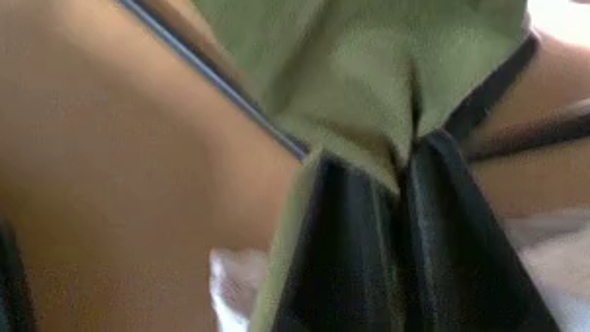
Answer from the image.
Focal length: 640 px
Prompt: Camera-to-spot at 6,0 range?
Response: 637 mm

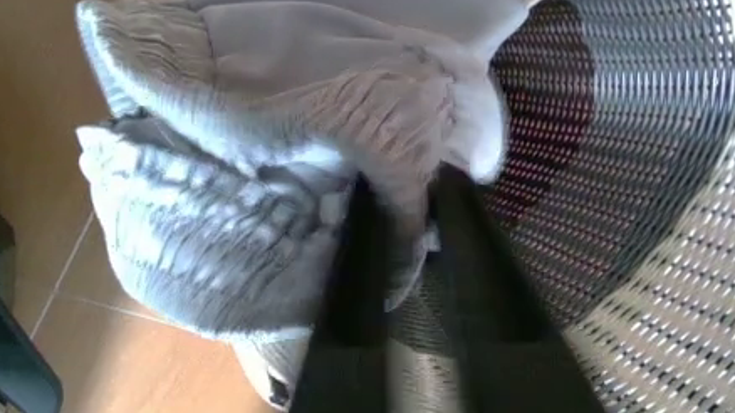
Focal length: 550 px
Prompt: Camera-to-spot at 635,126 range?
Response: 566 mm

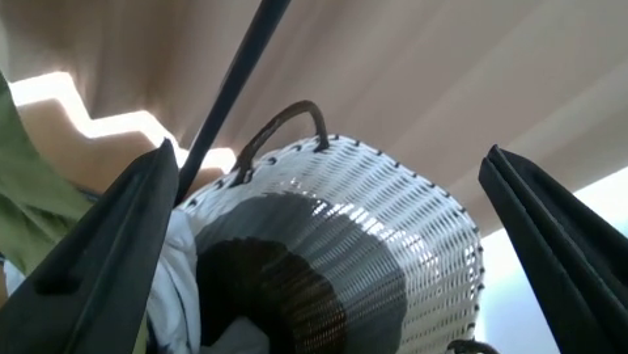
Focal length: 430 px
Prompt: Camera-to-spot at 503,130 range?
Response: 782 mm

